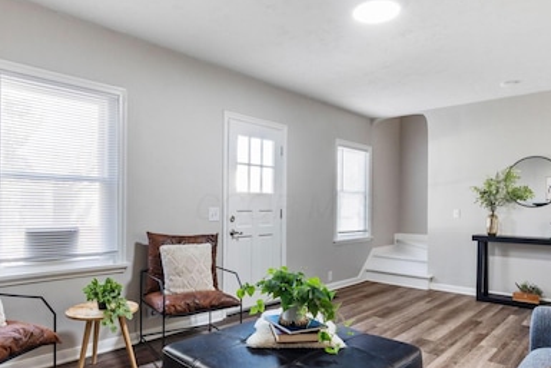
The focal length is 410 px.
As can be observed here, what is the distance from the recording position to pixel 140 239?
3.44 meters

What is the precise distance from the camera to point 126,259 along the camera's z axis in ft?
10.9

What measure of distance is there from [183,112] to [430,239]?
3787 mm

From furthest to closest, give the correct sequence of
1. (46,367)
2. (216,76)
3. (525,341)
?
(216,76)
(525,341)
(46,367)

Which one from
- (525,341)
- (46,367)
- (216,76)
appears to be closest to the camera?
(46,367)

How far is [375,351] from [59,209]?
2446mm

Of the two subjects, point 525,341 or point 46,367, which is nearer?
point 46,367

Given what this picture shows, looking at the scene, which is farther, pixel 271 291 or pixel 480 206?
pixel 480 206

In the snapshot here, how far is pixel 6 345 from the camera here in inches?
82.0

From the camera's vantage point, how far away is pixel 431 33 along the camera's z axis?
3.23 metres

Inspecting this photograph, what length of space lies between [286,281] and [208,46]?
239 centimetres

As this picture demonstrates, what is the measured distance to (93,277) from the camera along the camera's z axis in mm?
3126

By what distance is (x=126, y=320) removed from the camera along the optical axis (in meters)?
3.17

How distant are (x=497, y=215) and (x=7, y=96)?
5169 millimetres

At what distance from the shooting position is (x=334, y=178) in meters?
5.54

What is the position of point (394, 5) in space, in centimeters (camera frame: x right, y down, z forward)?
(80, -120, 279)

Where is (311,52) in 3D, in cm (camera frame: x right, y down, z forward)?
(32, -116, 369)

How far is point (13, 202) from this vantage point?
9.29 feet

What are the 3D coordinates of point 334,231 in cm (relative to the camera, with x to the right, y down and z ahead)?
(81, 66, 551)

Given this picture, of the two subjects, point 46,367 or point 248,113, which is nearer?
point 46,367

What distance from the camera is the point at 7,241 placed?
9.17 ft

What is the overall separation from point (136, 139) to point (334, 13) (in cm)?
185

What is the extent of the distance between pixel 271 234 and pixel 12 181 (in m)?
2.57
